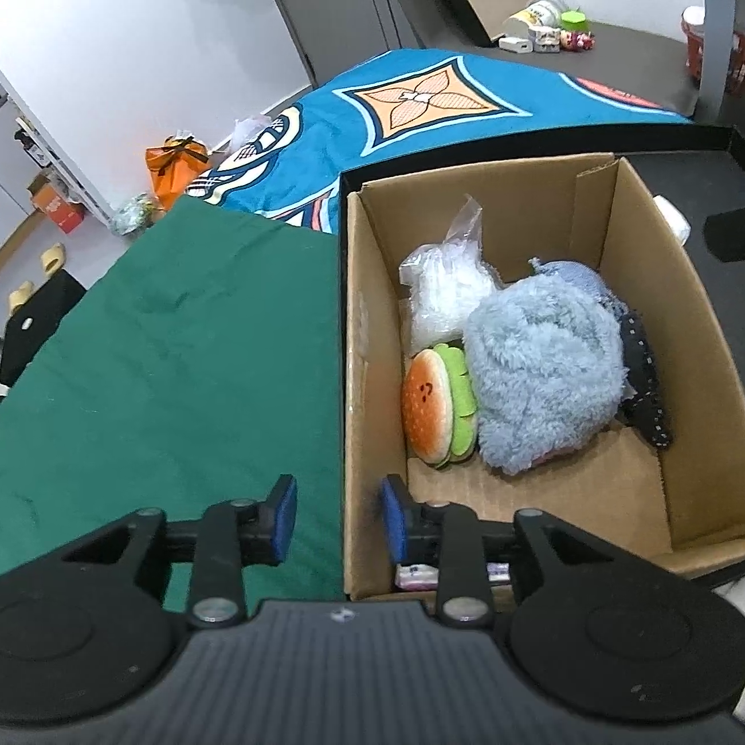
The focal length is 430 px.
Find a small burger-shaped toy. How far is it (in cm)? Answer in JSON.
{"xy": [437, 396], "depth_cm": 19.4}
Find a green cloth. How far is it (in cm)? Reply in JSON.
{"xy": [189, 384], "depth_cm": 32.8}
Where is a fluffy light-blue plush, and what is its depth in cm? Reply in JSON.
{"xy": [542, 348], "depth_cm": 16.2}
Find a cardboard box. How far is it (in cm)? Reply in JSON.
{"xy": [48, 200], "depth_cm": 144.7}
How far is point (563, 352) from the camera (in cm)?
16.1
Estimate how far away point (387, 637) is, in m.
0.05
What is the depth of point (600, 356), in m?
0.17
